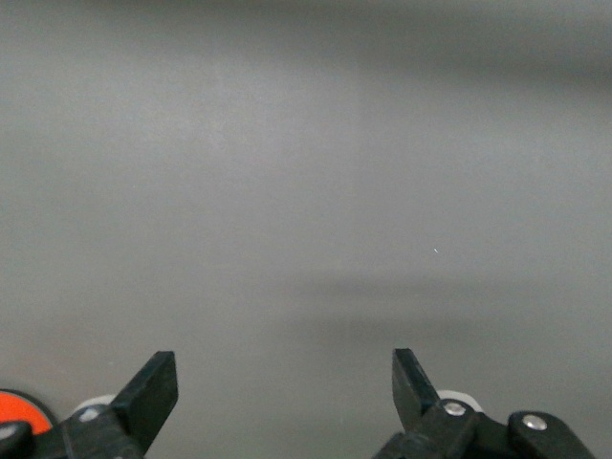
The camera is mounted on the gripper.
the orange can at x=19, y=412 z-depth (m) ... 0.57
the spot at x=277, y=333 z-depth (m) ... 0.59
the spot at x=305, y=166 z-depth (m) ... 0.56
